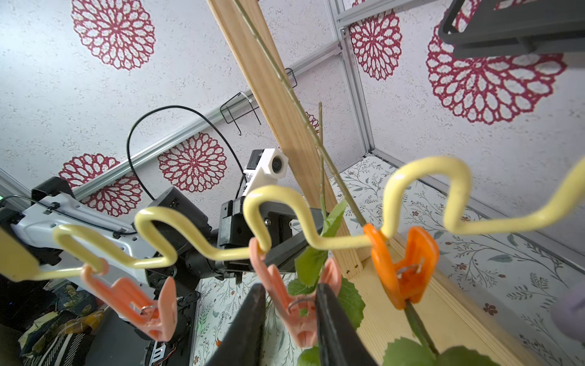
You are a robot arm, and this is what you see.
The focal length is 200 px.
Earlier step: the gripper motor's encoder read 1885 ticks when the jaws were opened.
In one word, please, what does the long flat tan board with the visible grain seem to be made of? Wood
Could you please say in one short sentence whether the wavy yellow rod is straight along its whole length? No, the yellow rod bends up and down in waves.
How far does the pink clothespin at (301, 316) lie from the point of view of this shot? about 10.4 cm
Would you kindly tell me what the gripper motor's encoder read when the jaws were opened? 1885 ticks
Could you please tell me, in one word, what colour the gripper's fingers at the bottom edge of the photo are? Black
